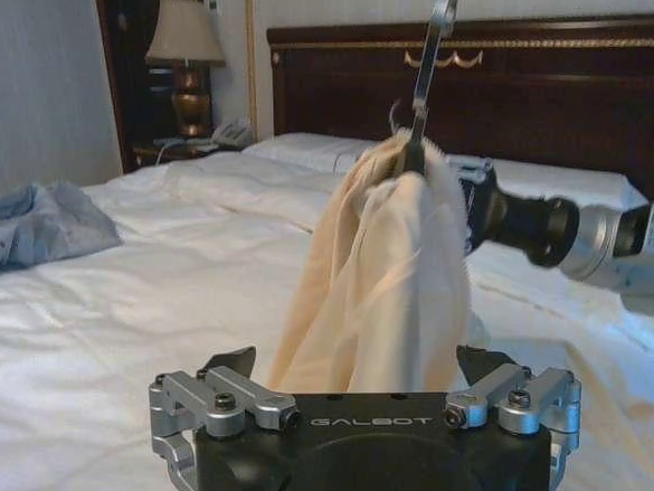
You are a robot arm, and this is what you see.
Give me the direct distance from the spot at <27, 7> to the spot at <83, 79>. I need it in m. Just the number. 0.52
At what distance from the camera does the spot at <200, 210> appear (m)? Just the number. 1.32
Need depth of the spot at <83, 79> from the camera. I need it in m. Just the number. 3.33
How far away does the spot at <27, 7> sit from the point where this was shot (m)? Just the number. 2.95
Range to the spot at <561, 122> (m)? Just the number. 1.66
